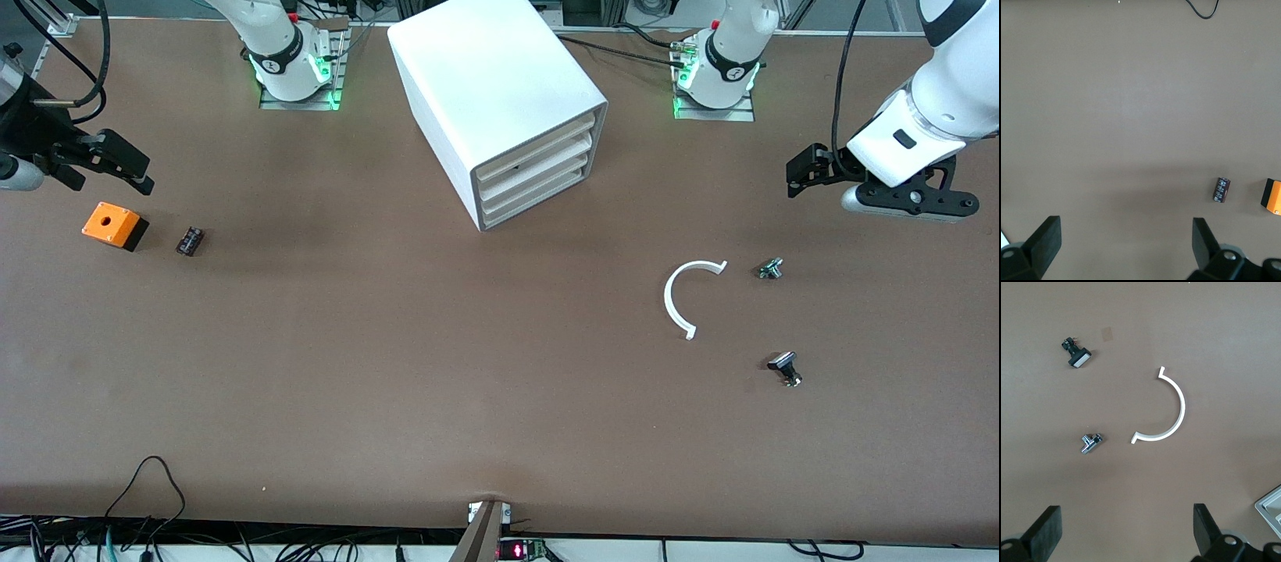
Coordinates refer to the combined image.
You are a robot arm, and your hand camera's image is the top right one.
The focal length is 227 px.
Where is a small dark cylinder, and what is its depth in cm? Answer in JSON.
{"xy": [1222, 190], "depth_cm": 58.4}
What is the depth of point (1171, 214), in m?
0.614
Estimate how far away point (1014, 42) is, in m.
0.595
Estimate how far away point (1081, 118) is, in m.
0.604
